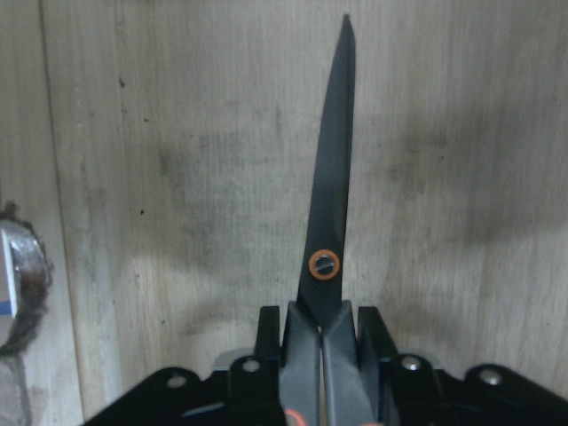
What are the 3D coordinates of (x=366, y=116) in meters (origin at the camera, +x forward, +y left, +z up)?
(0.172, -0.031, 0.040)

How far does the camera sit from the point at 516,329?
0.630ft

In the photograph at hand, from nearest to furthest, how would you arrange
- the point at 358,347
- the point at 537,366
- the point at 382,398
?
the point at 382,398 → the point at 358,347 → the point at 537,366

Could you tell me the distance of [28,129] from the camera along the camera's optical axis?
12.4cm

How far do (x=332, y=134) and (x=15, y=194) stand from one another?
101mm

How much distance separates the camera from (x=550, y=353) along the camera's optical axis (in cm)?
19.6

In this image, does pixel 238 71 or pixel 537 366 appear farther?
pixel 537 366

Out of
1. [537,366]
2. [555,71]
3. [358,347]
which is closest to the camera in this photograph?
[358,347]

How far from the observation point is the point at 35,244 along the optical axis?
0.427 feet

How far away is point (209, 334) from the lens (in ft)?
0.635

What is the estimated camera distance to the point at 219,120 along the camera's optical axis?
17.4 centimetres

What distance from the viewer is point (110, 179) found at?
0.161m

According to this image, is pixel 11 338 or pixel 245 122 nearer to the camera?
pixel 11 338

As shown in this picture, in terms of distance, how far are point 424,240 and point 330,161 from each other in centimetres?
6.5

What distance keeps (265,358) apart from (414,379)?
3.9 centimetres

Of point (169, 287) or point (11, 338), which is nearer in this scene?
point (11, 338)

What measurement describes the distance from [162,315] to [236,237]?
0.051 metres

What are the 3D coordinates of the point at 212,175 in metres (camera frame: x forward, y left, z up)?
(0.178, 0.034, 0.016)

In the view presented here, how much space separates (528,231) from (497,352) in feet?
0.196

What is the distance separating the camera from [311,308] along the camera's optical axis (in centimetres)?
14.7

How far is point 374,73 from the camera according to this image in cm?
16.8

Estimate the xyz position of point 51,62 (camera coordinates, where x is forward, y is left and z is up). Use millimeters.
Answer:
(130, 76, 47)

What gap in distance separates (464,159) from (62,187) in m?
0.154
